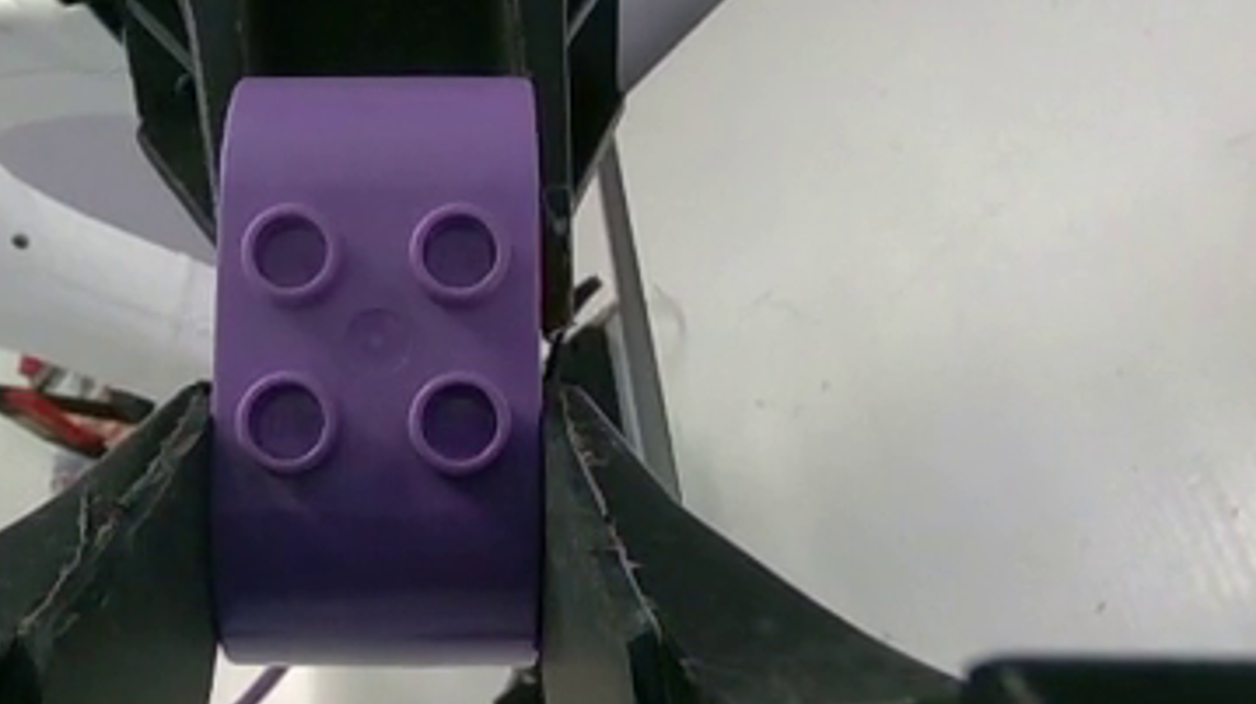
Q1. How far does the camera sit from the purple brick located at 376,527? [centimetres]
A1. 12.6 centimetres

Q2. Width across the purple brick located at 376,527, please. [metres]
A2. 0.030 metres

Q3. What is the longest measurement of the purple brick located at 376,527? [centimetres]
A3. 5.6 centimetres

